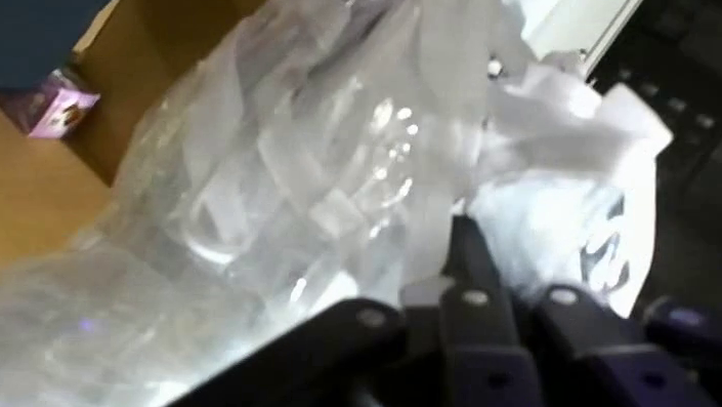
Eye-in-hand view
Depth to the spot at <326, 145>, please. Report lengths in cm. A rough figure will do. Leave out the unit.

18

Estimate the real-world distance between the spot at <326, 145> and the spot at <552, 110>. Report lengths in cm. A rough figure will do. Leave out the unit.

5

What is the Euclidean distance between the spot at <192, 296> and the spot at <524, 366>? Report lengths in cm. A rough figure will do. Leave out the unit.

11

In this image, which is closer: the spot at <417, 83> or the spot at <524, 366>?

spot at <524, 366>

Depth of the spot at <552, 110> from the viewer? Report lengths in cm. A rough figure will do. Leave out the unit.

18

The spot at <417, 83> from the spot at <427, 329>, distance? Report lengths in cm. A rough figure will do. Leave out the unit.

7

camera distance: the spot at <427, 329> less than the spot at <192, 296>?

yes

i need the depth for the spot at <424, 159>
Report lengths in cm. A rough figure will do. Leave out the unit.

18

